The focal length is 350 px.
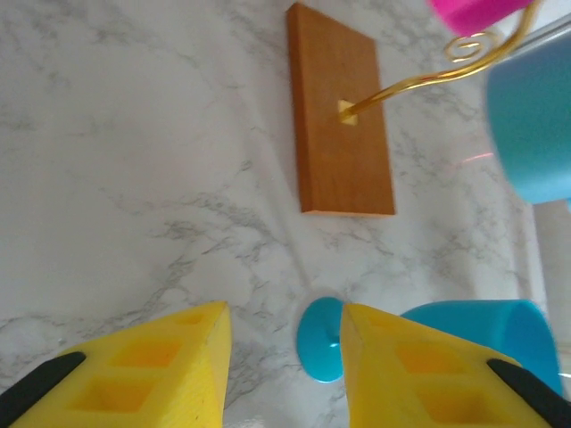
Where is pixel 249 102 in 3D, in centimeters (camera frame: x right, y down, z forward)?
(-3.2, -10.0, 31.5)

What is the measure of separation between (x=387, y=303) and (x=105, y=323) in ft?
0.91

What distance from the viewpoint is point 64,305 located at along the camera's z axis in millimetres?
208

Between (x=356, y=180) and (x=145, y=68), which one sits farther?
(x=356, y=180)

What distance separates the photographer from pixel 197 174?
27.4 centimetres

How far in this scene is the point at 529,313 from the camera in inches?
8.28

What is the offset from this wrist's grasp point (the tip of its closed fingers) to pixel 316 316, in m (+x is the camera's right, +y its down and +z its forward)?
(0.028, 0.065, 0.220)

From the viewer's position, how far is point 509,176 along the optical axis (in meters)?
0.17

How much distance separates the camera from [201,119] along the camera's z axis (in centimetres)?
28.3

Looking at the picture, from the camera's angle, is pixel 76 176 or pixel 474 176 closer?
pixel 76 176

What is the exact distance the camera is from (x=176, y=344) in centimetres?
7.0

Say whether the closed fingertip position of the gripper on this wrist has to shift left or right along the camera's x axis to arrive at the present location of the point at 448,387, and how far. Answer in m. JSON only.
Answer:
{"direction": "right", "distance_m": 0.026}

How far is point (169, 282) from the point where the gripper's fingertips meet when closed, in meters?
0.17

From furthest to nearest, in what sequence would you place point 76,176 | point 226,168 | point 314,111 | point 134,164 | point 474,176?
point 474,176 > point 314,111 > point 226,168 > point 134,164 > point 76,176

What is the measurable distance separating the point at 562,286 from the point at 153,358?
2.717 feet

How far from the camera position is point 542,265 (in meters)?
0.70

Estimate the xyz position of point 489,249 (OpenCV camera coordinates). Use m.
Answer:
(0.320, 0.057, 0.541)

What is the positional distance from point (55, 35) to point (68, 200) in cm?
11.2

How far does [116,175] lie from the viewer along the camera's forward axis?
238 mm

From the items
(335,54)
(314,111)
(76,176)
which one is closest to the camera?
(76,176)

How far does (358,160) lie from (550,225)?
0.57 metres

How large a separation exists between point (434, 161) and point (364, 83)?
17.5cm

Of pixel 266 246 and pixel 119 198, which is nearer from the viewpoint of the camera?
pixel 119 198

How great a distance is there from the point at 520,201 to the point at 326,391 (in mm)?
555

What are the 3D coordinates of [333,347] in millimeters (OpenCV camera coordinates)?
(45, 123, 319)

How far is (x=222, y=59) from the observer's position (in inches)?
12.01

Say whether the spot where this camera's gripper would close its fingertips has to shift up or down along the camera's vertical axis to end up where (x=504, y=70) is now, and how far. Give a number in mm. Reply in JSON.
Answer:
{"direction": "up", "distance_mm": 100}
